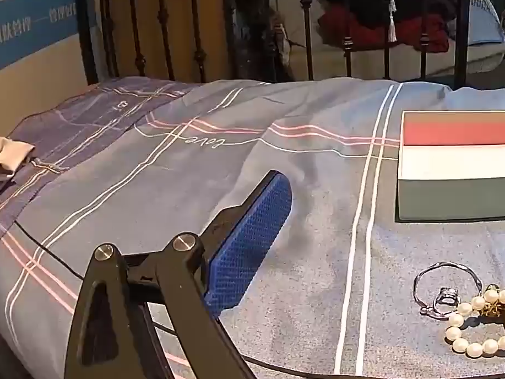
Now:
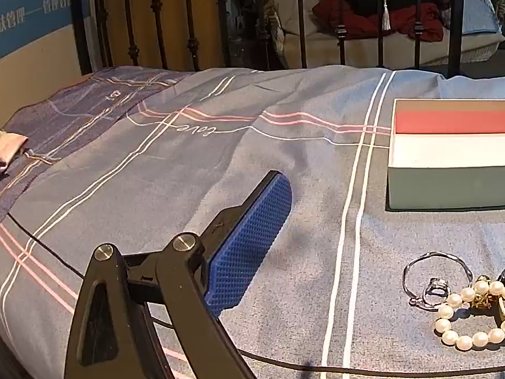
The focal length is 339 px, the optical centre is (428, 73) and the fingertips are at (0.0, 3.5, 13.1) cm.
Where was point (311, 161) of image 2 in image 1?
[321, 173]
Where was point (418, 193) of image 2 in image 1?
[427, 204]
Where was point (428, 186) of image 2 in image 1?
[438, 198]
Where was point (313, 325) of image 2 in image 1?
[326, 335]
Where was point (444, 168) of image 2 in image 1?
[453, 180]
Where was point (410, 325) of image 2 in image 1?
[421, 334]
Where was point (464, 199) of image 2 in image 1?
[473, 210]
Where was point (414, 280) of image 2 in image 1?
[424, 290]
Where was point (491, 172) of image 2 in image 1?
[499, 183]
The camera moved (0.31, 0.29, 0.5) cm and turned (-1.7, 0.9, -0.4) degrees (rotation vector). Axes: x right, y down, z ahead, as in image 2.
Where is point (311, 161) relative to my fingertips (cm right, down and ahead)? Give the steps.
In image 1: (321, 173)
Lens distortion: small
Without the rotation = (321, 173) rotated by (1.7, -0.9, 0.4) degrees = (315, 162)
Parallax in x = 315 − 311 = 4 px, too small to triangulate
Depth ≈ 33.9 cm
Right of the camera ≈ -12.5 cm
Down from the camera ≈ 9.3 cm
From the fingertips = (right, down, depth) − fingertips = (-12.5, 9.3, 33.9) − (0.0, 3.5, 13.1) = (-12.5, 5.8, 20.8) cm
Is that point where the fingertips would close? no
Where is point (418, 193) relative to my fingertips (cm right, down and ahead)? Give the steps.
In image 1: (427, 204)
Lens distortion: small
Without the rotation = (427, 204) rotated by (1.7, -0.9, 0.4) degrees = (421, 193)
Parallax in x = 421 − 418 = 3 px, too small to triangulate
Depth ≈ 28.7 cm
Right of the camera ≈ -0.9 cm
Down from the camera ≈ 10.6 cm
From the fingertips = (right, down, depth) − fingertips = (-0.9, 10.6, 28.7) − (0.0, 3.5, 13.1) = (-0.9, 7.1, 15.6) cm
Is that point where the fingertips would close? no
